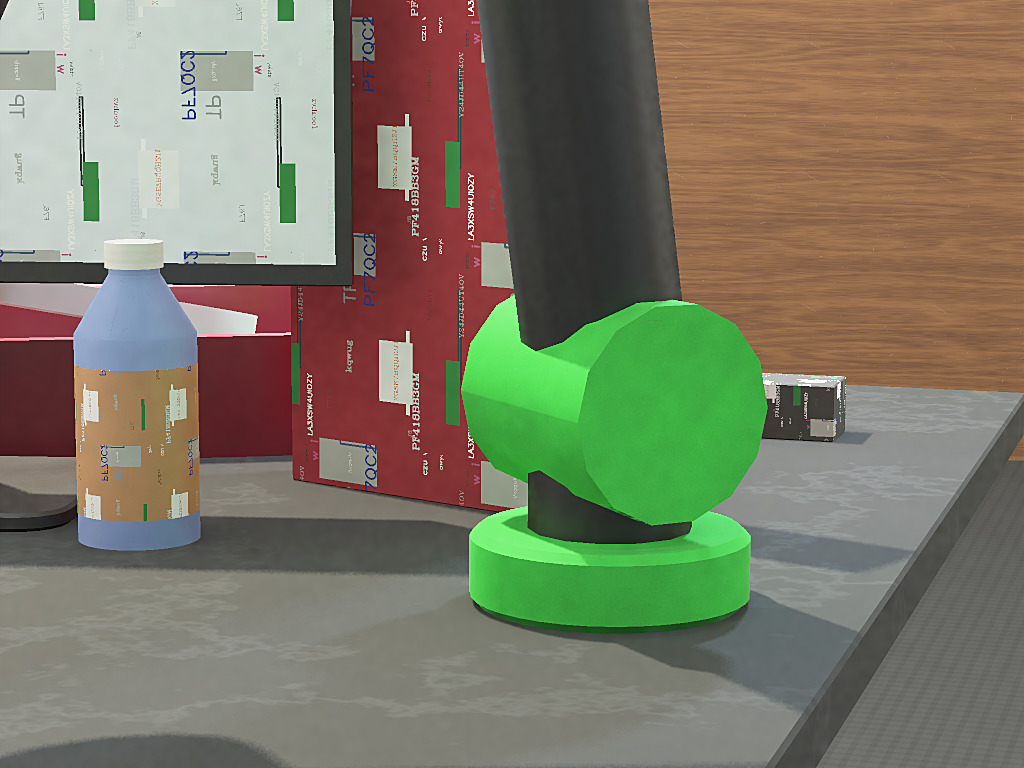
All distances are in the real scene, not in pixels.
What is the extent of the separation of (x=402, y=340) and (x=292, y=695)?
1.368 ft

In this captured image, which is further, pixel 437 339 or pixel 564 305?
pixel 437 339

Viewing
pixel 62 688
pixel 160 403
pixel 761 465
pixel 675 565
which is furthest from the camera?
pixel 761 465

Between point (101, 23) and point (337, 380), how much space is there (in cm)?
24.1

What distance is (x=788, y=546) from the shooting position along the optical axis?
1244 millimetres

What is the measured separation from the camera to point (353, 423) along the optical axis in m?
1.39

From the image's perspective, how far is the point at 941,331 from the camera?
5199 mm

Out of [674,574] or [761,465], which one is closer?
[674,574]

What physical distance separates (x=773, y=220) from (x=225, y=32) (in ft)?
13.03

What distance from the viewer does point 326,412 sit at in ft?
4.58

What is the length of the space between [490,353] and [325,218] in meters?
0.23

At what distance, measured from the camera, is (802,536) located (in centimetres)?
126.8

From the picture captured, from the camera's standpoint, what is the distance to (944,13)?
510.2 cm

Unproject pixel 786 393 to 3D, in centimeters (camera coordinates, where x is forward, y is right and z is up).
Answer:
(155.7, 17.6, -0.6)

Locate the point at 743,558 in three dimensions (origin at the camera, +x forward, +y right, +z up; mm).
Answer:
(1097, 104, -79)

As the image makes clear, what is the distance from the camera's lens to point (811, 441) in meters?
1.56

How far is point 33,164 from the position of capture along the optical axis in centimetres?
132.5

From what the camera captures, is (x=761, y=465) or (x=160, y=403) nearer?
(x=160, y=403)

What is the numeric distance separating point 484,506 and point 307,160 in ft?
0.69

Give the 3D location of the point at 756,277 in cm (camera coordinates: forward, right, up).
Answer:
(523.0, 52.6, 22.9)

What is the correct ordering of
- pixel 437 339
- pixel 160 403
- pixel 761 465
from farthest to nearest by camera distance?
pixel 761 465, pixel 437 339, pixel 160 403

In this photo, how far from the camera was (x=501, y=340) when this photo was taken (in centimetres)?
111.4

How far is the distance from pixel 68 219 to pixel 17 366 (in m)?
0.17
